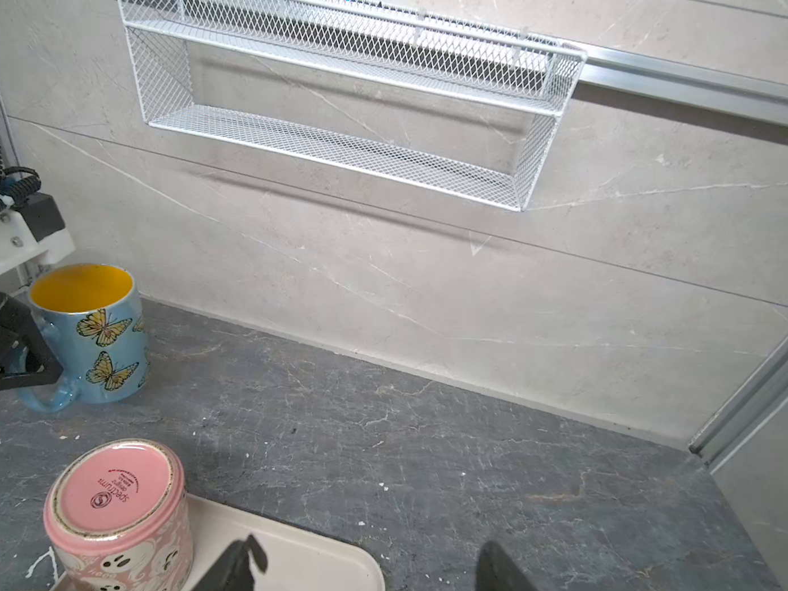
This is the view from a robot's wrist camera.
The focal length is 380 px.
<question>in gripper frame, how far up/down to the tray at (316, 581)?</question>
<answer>down 26.3 centimeters</answer>
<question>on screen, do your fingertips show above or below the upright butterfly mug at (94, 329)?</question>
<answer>below</answer>
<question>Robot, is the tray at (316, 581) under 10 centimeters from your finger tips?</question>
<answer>no</answer>
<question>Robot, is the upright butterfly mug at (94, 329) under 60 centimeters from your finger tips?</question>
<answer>yes</answer>
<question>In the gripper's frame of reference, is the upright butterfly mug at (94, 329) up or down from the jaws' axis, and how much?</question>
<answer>down 6.1 centimeters</answer>
